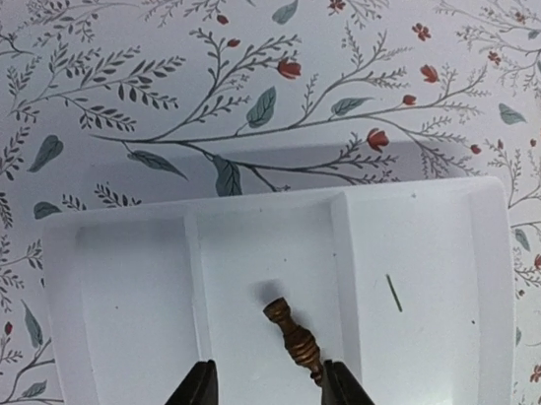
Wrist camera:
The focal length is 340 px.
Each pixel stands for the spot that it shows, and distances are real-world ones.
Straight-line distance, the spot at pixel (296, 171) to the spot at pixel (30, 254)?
18.3 cm
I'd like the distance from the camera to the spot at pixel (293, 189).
19.9 cm
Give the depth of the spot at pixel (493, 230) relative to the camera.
18.0 cm
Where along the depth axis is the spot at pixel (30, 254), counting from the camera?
18.1 cm
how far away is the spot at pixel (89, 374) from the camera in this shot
16.7 cm
